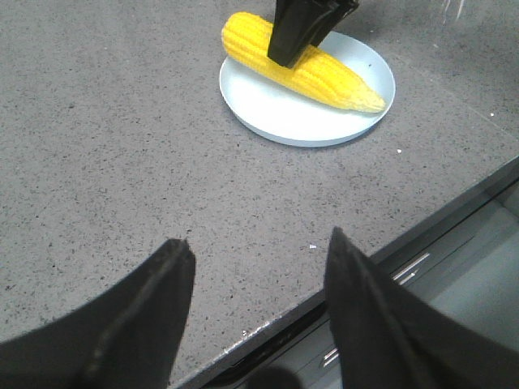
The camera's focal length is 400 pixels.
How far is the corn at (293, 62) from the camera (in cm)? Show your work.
Physical span ~ 17.8 cm
Endpoints: (225, 26), (381, 110)
Apparent span = sqrt((381 - 225)**2 + (110 - 26)**2) = 177 px
Depth = focal length * physical span / apparent span = 400 * 17.8 / 177 = 40.2 cm
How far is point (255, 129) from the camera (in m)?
0.38
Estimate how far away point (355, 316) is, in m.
0.10
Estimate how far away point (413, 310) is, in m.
0.08
